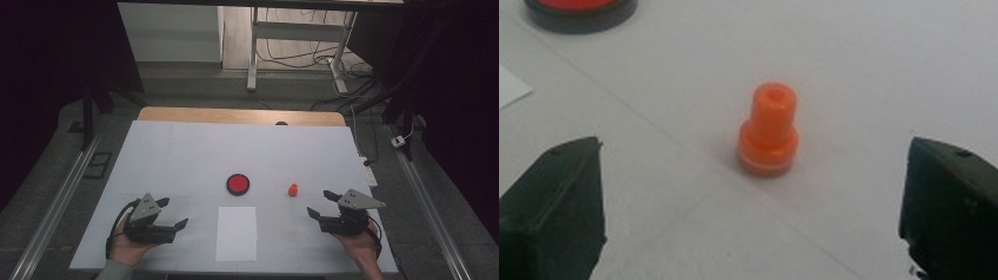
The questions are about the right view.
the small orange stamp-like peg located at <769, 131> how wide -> 25 mm
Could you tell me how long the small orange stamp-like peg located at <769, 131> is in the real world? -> 41 mm
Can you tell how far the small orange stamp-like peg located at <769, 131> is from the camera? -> 195 mm
